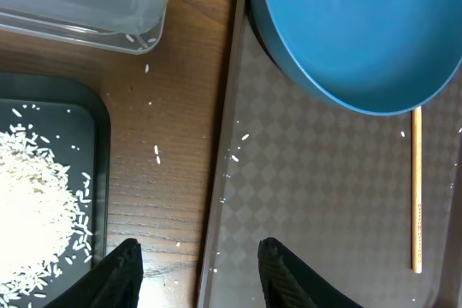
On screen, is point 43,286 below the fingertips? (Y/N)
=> Y
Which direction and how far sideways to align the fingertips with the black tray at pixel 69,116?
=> 3.3 in to the left
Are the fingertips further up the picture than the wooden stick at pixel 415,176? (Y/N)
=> N
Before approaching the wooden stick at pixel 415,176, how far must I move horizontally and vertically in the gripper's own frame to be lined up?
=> 8.7 in to the right; 2.8 in down
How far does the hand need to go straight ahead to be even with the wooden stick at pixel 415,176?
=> 6.7 in
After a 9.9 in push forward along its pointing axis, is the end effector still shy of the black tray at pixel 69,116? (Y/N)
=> N
